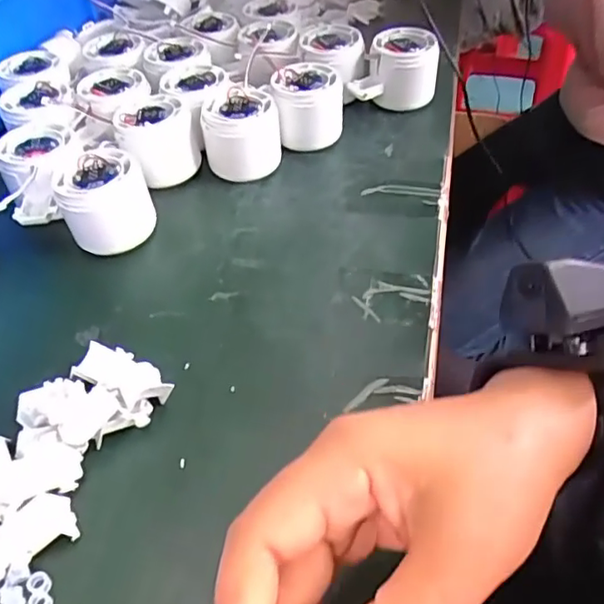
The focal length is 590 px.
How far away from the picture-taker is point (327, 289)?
38.4 cm

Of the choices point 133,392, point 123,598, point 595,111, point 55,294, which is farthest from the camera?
point 595,111

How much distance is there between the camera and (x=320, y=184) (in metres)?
0.458

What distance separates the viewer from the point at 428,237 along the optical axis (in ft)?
1.331

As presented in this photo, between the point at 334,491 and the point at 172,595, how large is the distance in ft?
0.409

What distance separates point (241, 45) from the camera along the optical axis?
0.517 metres

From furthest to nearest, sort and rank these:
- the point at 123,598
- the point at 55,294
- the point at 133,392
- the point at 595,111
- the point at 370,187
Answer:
1. the point at 595,111
2. the point at 370,187
3. the point at 55,294
4. the point at 133,392
5. the point at 123,598

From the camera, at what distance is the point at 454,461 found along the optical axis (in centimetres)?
18.7

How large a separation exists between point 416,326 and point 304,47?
286 mm

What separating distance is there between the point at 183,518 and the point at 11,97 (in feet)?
1.201

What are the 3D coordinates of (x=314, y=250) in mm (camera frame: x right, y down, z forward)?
(8, -36, 408)

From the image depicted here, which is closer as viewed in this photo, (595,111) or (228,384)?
(228,384)

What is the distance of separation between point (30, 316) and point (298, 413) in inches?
7.77

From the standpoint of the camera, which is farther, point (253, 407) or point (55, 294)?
point (55, 294)

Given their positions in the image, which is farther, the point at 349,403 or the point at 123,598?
the point at 349,403

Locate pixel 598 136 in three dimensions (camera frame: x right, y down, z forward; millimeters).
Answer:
(364, -204, 725)

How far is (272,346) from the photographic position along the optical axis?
34.8cm

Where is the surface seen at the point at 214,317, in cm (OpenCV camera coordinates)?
(-5.4, 1.0, 36.6)

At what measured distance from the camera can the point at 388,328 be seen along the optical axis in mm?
353

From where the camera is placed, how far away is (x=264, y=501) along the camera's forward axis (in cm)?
18.0

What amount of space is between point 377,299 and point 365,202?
0.338ft

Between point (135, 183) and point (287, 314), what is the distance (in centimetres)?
13.6

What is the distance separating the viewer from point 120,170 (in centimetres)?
38.5
